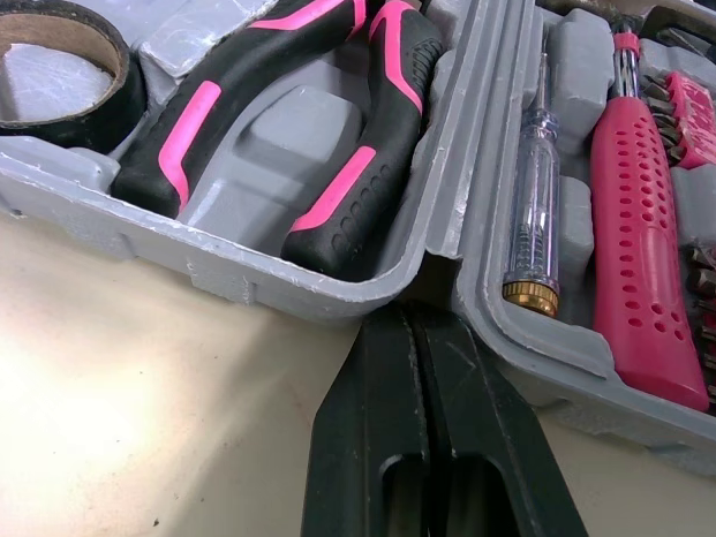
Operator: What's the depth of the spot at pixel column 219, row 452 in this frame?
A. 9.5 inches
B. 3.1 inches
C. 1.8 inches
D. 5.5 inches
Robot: B
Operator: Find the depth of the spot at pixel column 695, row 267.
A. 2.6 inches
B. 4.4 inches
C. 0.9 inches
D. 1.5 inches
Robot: B
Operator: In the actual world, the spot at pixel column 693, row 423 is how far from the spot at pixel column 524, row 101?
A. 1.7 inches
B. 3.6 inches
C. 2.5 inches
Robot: B
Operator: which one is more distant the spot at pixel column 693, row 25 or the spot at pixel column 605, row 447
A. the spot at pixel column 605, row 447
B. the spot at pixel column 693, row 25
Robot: B
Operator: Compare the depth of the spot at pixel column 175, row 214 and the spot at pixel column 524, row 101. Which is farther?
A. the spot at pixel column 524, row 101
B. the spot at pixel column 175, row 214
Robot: A
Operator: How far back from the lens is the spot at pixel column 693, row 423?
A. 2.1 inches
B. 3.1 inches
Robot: B
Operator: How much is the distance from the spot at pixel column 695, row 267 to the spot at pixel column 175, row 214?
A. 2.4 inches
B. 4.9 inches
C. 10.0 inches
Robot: B
